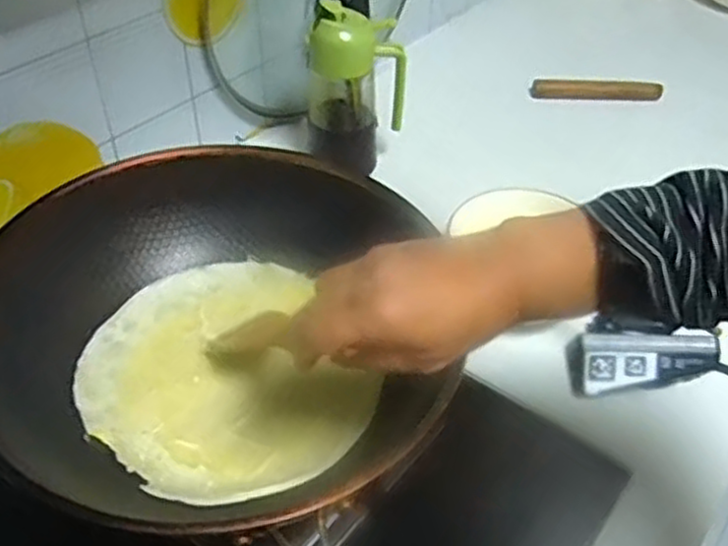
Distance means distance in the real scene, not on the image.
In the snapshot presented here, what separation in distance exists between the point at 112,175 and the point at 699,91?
3.402ft

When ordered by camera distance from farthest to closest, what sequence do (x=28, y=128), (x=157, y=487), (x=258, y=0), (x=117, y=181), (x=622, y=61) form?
(x=622, y=61)
(x=258, y=0)
(x=28, y=128)
(x=117, y=181)
(x=157, y=487)

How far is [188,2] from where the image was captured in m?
0.699

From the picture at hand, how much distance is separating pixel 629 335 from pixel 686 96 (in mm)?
1034

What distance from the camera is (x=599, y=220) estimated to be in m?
0.345

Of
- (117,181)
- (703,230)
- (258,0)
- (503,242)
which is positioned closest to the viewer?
(703,230)

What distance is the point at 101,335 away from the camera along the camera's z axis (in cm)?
53.4

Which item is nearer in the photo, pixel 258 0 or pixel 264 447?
pixel 264 447

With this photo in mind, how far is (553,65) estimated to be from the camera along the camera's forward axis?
128.7 centimetres

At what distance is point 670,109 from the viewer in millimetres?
1256

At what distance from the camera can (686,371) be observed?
1.148 feet

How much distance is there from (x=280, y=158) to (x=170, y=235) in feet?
0.343

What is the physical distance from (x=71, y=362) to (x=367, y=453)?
209 millimetres

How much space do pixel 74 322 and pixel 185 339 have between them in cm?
7.6

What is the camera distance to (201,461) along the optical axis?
18.68 inches

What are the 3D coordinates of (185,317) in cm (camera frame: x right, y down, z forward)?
(-13.4, 3.3, 56.0)

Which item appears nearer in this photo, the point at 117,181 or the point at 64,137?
the point at 117,181

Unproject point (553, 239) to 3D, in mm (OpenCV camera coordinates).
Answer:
(93, -16, 355)

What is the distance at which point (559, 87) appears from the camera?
0.930 meters

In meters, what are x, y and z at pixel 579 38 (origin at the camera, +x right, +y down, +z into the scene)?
(0.371, -0.402, 1.247)

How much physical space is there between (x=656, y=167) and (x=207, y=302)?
40.38 inches

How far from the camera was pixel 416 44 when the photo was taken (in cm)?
106.7

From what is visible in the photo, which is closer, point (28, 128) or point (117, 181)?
point (117, 181)
